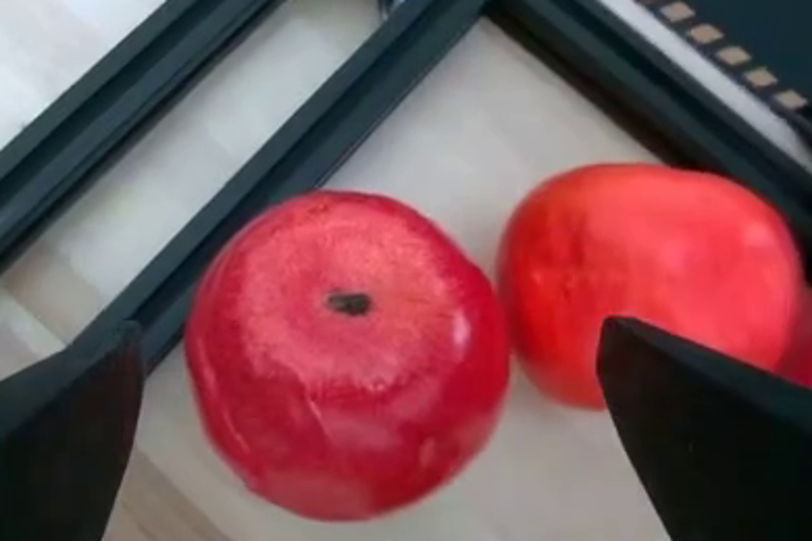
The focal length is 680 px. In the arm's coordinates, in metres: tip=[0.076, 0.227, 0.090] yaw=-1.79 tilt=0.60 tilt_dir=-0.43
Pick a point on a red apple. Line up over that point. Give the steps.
Red apple: pixel (348, 331)
Going straight down, the gripper lands at: (338, 361)
Gap right in the image ~ 0.003 m
Gap up in the image ~ 0.007 m
Image right, in the arm's axes = (cos(yaw), sin(yaw)) = (cos(-1.79), sin(-1.79)) = (-0.217, -0.976)
Image up, in the arm's axes = (-sin(yaw), cos(yaw)) = (0.976, -0.217)
Move = gap right * image right + gap up * image up = 0.003 * (-0.217, -0.976) + 0.007 * (0.976, -0.217) = (0.006, -0.004) m
New position = tip + move = (0.076, 0.227) + (0.006, -0.004) = (0.082, 0.223) m
Distance to move = sqrt(0.006**2 + (-0.004)**2) = 0.007 m
Lined up already (within 0.02 m)? 0.007 < 0.02, so yes
